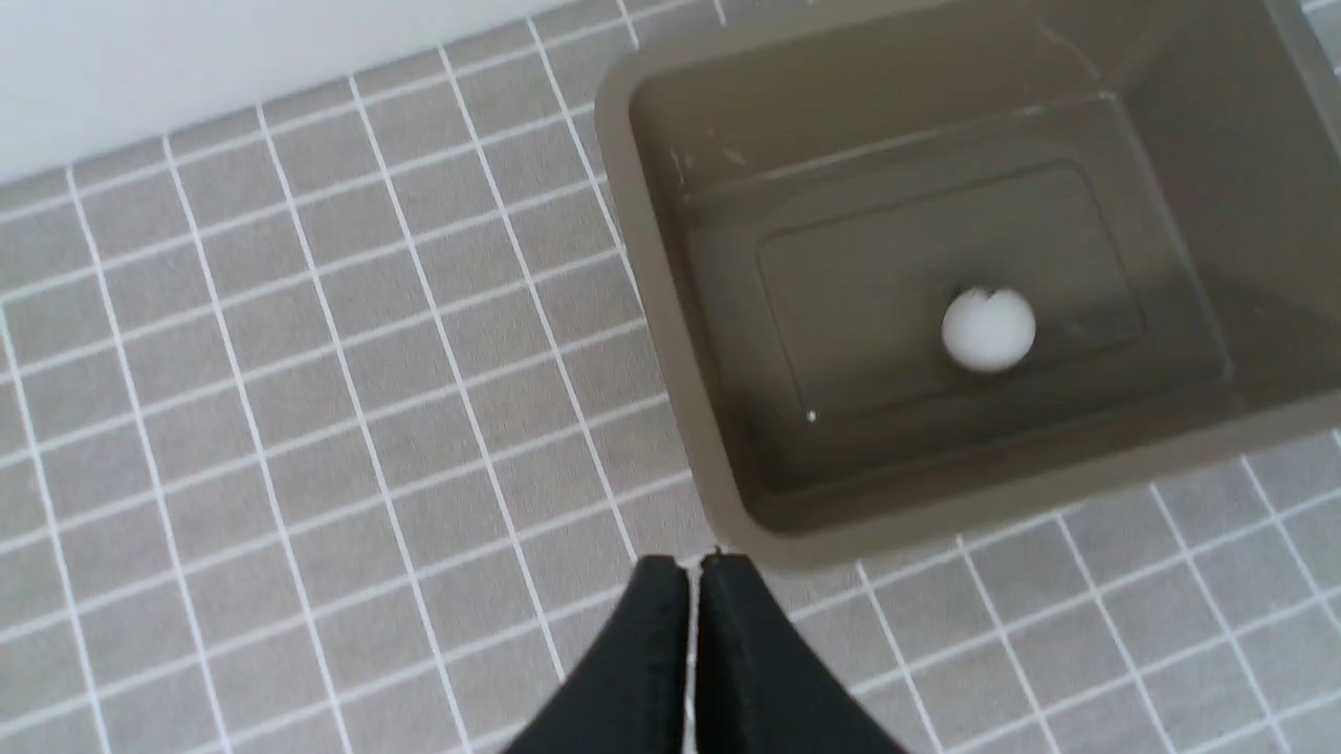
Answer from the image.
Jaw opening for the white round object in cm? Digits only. 3.9
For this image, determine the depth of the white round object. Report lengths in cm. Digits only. 41.5
